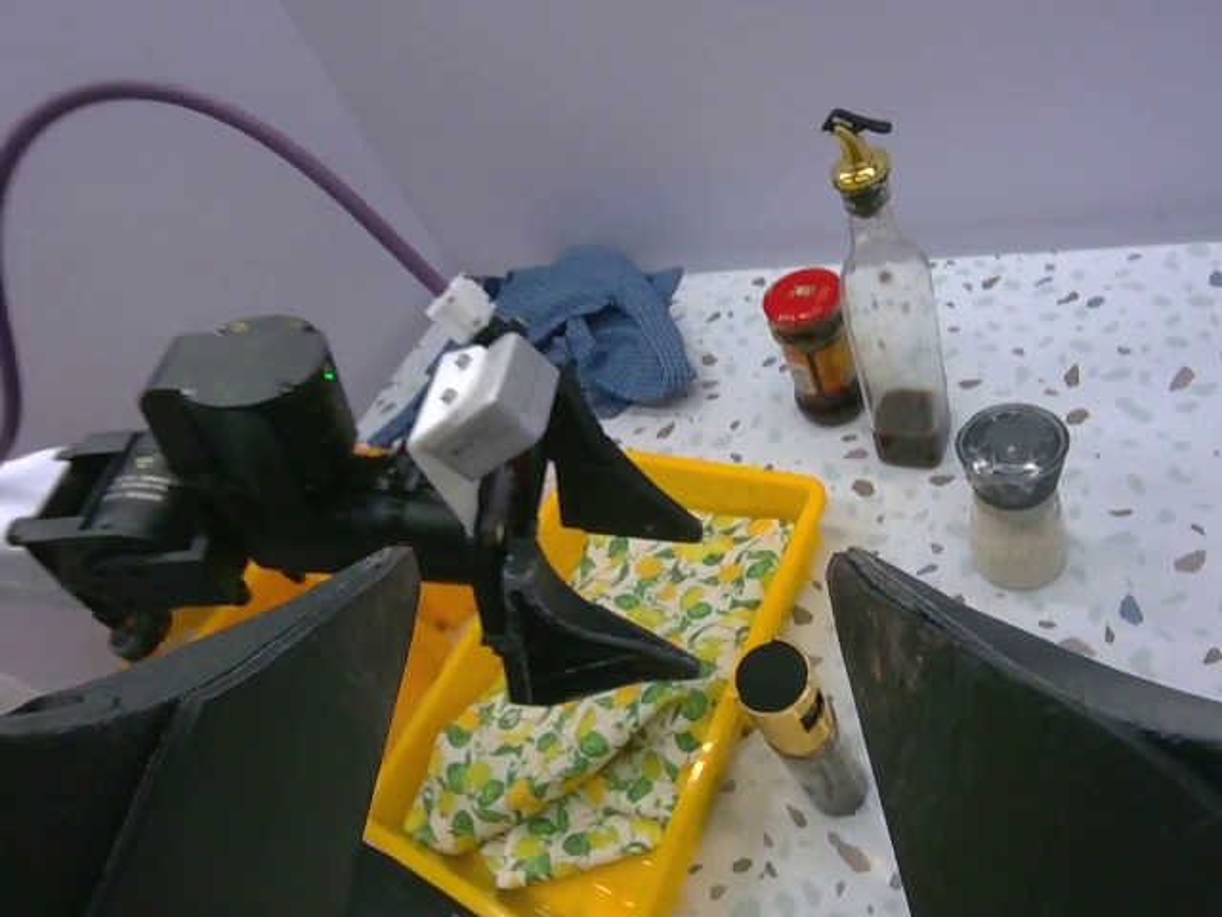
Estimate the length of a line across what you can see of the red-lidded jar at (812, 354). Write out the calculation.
Real size ≈ 14.1 cm
Endpoints: (797, 272), (826, 424)
Size in pixels = √((826 - 797)² + (424 - 272)²) = 155 px
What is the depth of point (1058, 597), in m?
0.514
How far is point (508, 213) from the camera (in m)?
1.039
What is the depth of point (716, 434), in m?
0.742
